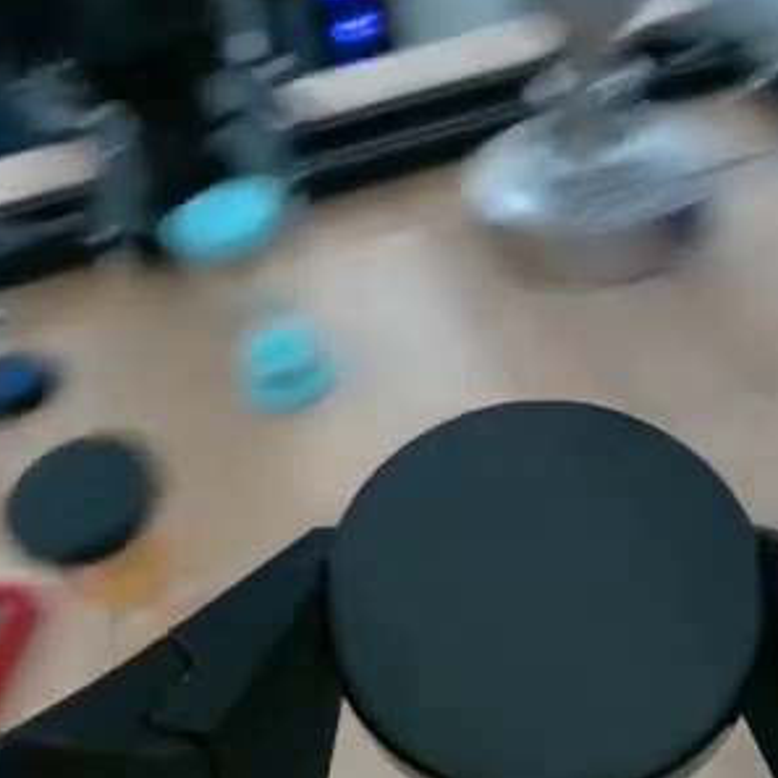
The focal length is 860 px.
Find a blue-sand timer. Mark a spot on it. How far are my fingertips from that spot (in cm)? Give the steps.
Where the fingertips would meet: pixel (539, 568), depth ≈ 10.9 cm
Blue-sand timer: pixel (546, 556), depth ≈ 9.1 cm
Forward = object depth - fingertip depth = 9.1 - 10.9 = -1.8 cm
Right of the fingertips ≈ -0.1 cm
Down from the fingertips ≈ -0.4 cm
Total distance = √(forward² + right² + down²) = √((-1.8)² + (-0.1)² + (-0.4)²) = 1.8 cm
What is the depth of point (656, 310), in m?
0.415
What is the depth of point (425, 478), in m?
0.098
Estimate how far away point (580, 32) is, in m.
0.392
